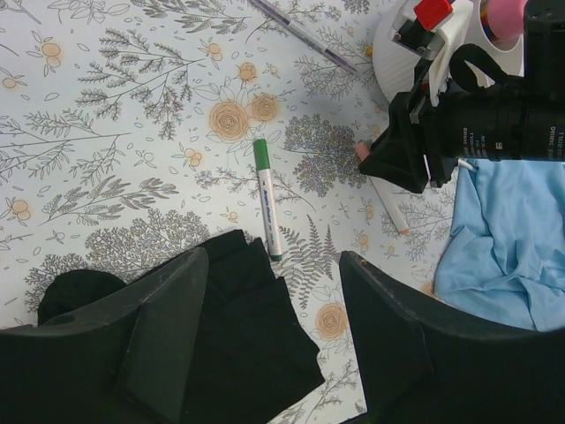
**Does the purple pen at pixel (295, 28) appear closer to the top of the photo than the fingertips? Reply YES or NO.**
YES.

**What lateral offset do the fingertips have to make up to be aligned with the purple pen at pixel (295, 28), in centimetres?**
For the fingers to line up with the purple pen at pixel (295, 28), the hand should shift 2.0 centimetres to the right.

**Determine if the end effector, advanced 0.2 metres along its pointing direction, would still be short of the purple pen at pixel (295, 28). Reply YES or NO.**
YES.

